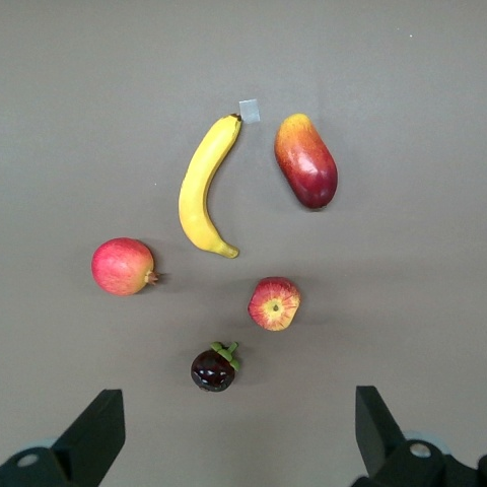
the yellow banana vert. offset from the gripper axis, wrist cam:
166 millimeters up
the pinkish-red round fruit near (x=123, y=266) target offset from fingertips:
172 millimeters to the left; 10 millimeters up; 335 millimeters forward
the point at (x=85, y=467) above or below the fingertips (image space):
below
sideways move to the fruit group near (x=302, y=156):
53 millimeters to the right
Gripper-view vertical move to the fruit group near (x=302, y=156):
up
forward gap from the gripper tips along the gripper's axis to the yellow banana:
353 millimeters
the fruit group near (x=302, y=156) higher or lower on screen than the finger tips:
higher
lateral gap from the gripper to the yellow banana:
53 millimeters to the left
